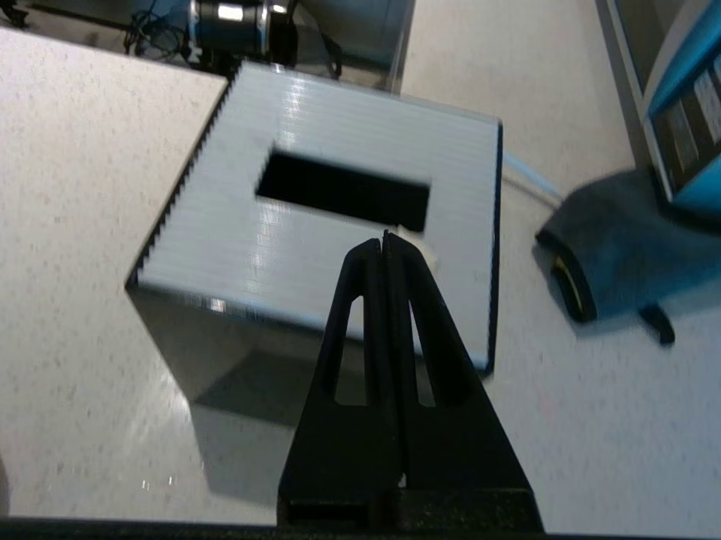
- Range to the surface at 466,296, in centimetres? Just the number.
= 18.1
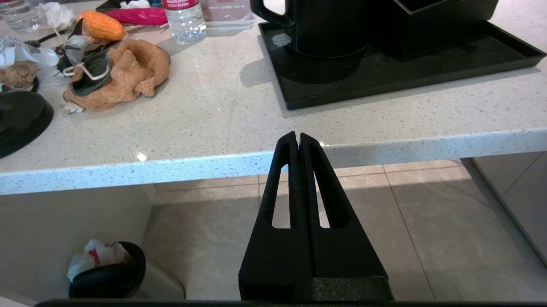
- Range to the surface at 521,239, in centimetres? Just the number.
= 104.9
